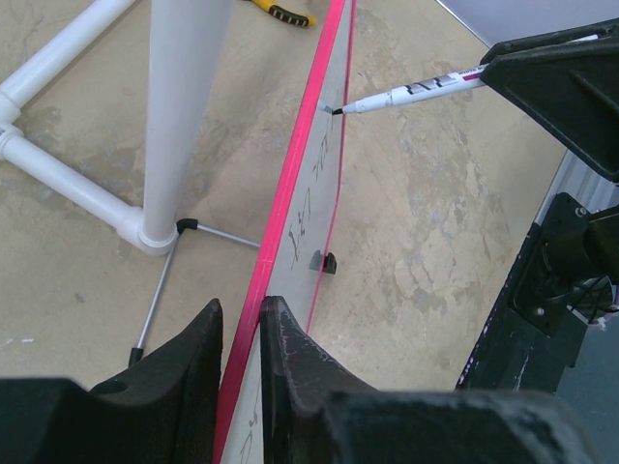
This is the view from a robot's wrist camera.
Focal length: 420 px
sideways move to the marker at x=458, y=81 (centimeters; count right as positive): 10
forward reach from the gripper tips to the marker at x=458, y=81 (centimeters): 12
